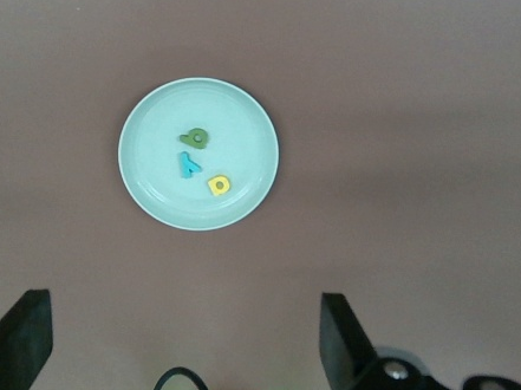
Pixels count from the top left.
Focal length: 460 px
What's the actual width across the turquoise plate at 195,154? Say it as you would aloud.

Twenty centimetres.

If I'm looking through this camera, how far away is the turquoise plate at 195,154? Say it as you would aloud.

Fifty-nine centimetres.

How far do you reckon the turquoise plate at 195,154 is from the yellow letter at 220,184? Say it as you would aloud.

Five centimetres.

